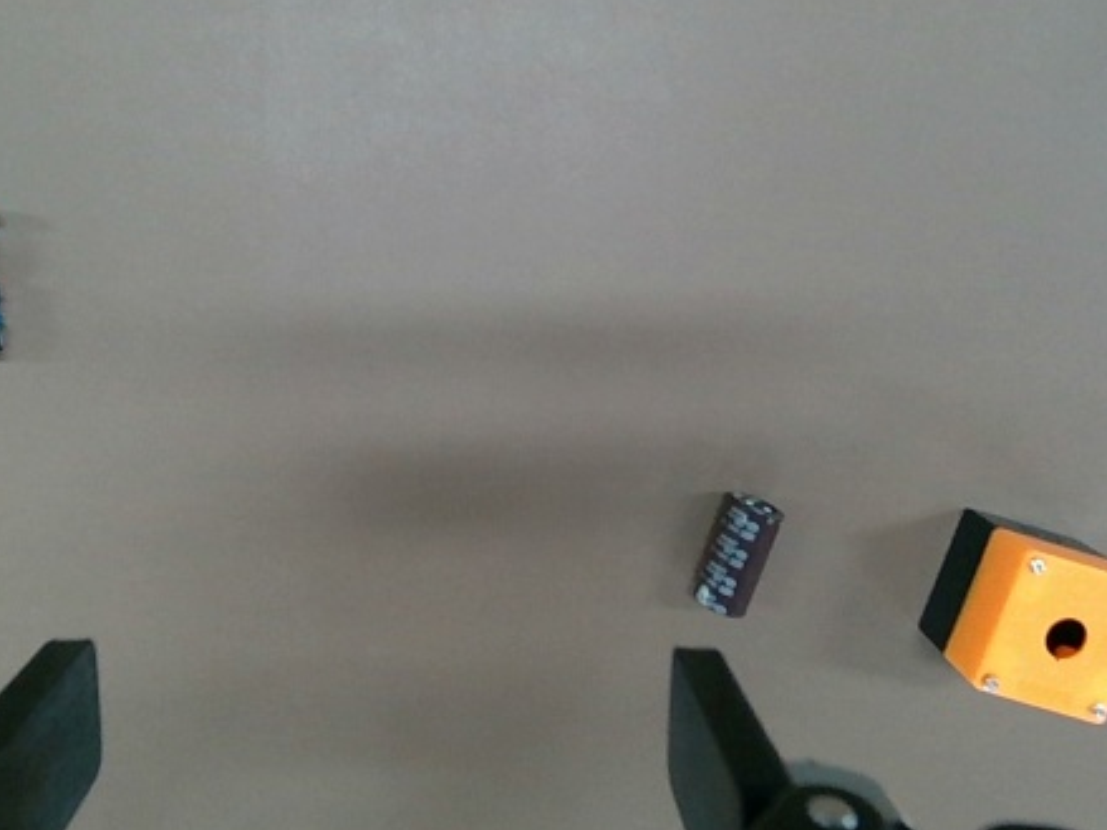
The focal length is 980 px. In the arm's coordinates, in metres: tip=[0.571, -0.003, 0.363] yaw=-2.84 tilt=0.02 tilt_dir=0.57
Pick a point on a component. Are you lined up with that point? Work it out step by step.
Component: pixel (1032, 614)
Going straight down, the gripper lands at: (443, 345)
Gap right in the picture: about 0.295 m
Gap up in the picture: about -0.134 m
Picture right, in the arm's axes = (cos(yaw), sin(yaw)) = (cos(-2.84), sin(-2.84)) = (-0.955, -0.297)
Picture up, in the arm's axes = (-sin(yaw), cos(yaw)) = (0.297, -0.955)
Move = gap right * picture right + gap up * picture up = 0.295 * (-0.955, -0.297) + (-0.134) * (0.297, -0.955) = (-0.322, 0.040) m
New position = tip + move = (0.571, -0.003) + (-0.322, 0.040) = (0.249, 0.037) m
Distance to move = sqrt((-0.322)^2 + 0.040^2) = 0.324 m
Lined up (within 0.02 m)? 0.324 >= 0.02, so no
